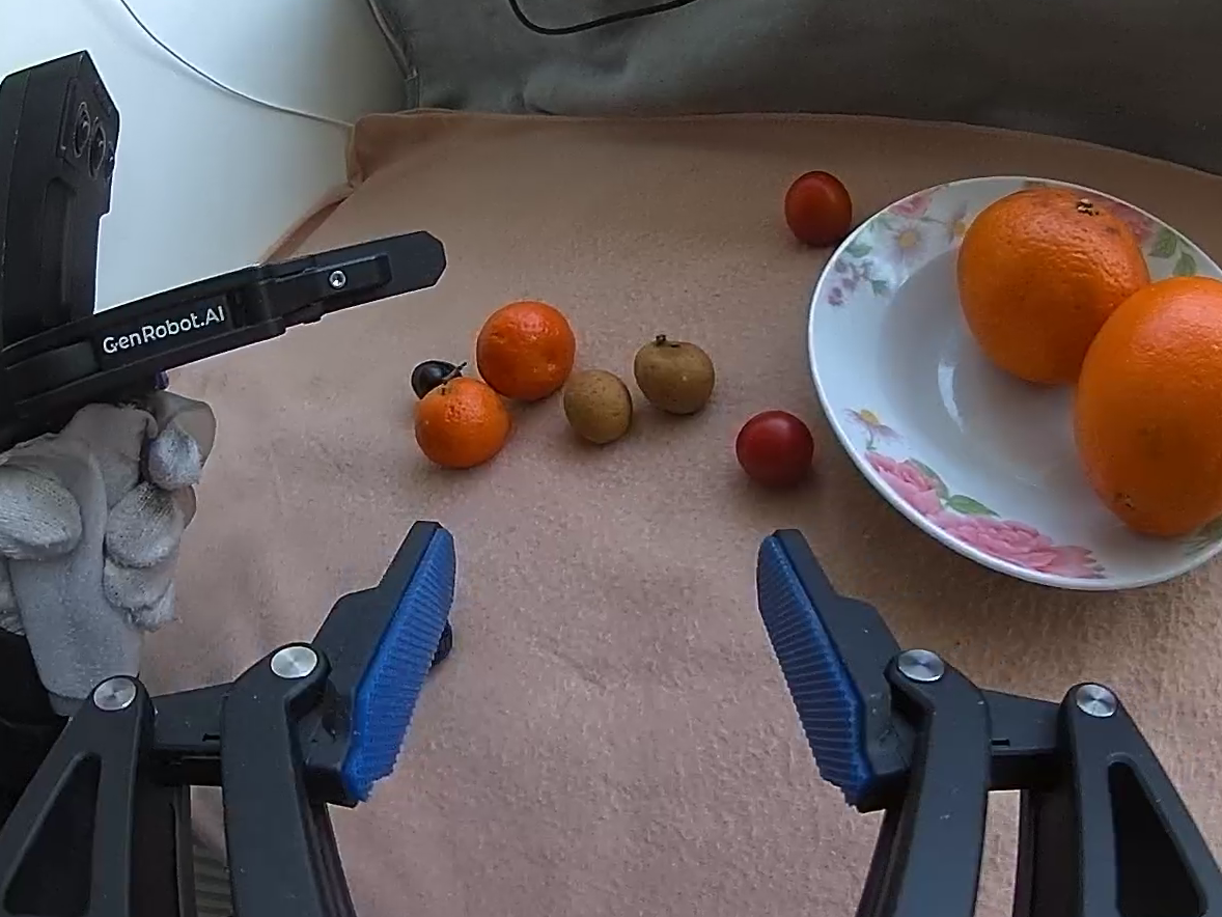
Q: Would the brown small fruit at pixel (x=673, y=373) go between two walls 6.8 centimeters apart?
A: Yes.
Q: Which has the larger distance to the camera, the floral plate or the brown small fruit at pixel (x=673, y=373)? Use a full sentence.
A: Of the two, the floral plate and the brown small fruit at pixel (x=673, y=373), the farther is the brown small fruit.
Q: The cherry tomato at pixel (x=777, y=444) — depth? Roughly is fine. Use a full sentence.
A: The range from the camera to the cherry tomato at pixel (x=777, y=444) is 19 centimeters.
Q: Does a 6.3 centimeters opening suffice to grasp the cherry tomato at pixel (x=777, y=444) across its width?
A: Yes.
